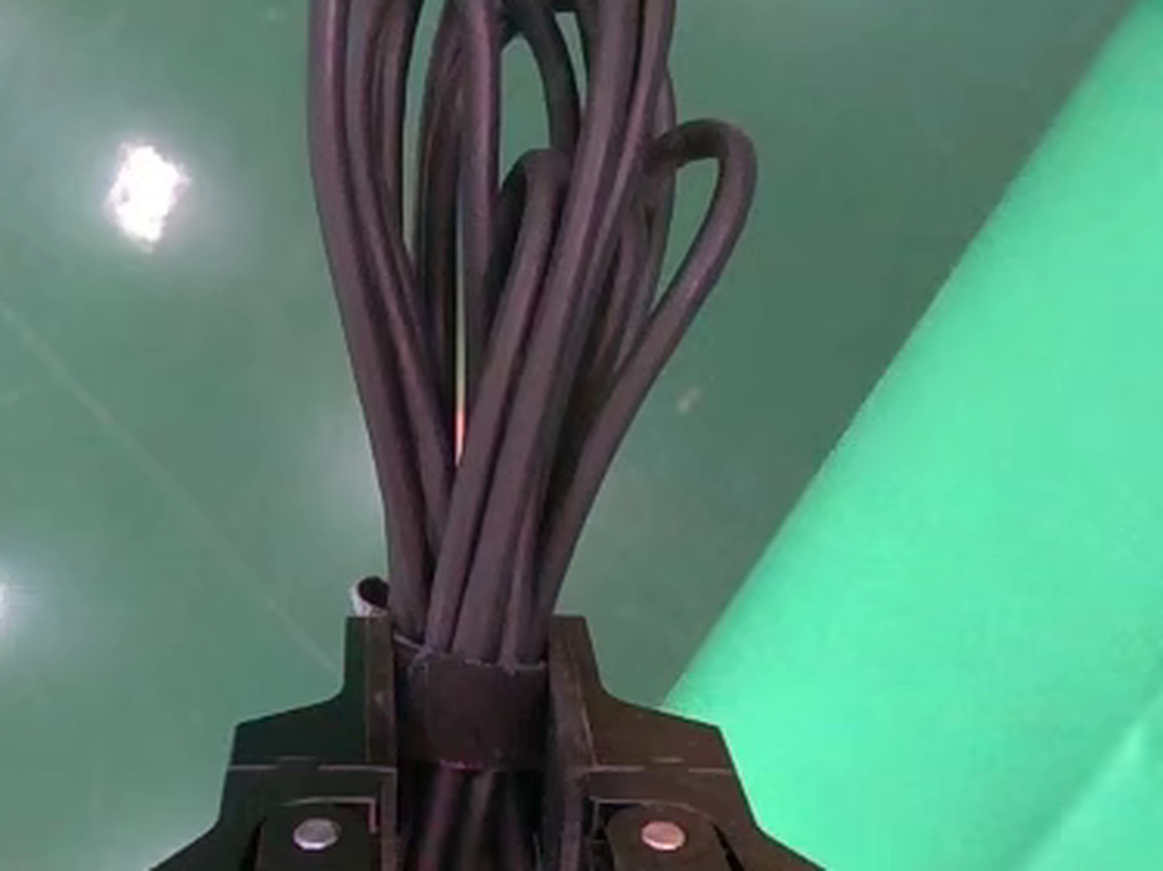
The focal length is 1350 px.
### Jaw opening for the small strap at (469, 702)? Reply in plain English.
The small strap at (469, 702) is roughly 16 mm across.

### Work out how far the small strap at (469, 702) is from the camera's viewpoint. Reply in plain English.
The small strap at (469, 702) is at a depth of 151 mm.

